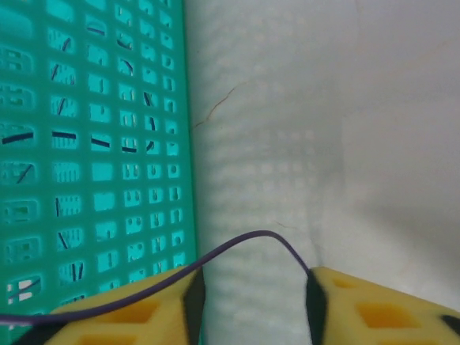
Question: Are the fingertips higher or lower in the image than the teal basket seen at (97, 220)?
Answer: lower

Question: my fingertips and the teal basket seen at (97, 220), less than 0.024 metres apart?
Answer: no

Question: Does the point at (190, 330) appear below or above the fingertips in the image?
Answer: below

